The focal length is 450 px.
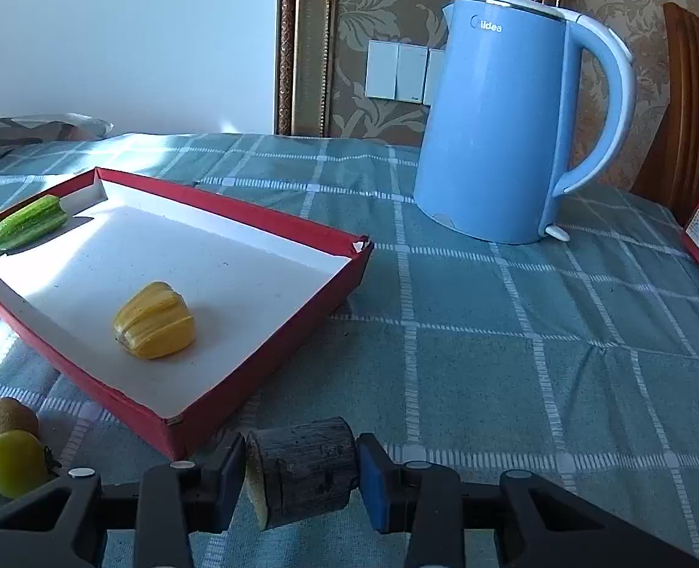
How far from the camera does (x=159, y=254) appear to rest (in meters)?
0.35

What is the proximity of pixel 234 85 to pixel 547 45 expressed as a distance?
1.645 ft

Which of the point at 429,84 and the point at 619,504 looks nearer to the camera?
the point at 619,504

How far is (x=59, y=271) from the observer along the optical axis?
1.046 feet

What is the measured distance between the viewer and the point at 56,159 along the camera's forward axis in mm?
533

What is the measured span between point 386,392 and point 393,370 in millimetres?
20

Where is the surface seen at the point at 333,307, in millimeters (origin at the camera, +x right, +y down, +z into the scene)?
(-10, 15, 293)

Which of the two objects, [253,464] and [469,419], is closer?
[253,464]

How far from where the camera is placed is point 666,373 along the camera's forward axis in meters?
0.29

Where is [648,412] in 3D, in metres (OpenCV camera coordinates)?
(0.209, 0.081, 0.261)

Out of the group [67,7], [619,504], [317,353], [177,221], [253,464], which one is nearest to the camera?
[253,464]

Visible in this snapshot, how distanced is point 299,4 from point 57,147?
41.4 centimetres

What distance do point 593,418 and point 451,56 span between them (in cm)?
33.5

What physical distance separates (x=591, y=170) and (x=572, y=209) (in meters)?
0.17

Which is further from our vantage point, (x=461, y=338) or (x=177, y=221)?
(x=177, y=221)

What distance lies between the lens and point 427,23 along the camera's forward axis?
0.59m

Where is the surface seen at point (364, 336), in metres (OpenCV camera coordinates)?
(0.010, 0.034, 0.294)

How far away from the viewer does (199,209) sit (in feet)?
1.24

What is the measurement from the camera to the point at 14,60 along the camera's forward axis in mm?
632

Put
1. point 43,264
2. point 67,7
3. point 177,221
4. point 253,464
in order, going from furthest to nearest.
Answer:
point 67,7 → point 177,221 → point 43,264 → point 253,464

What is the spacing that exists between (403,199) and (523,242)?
13.1cm

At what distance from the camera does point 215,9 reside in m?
0.60

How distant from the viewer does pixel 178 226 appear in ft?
1.26
